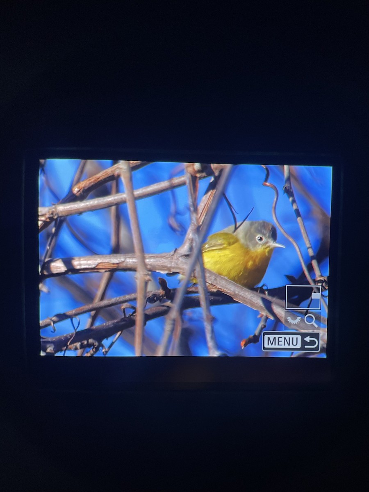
Question: Tell me how wide the screen bezel is.
Answer: 2.7 inches.

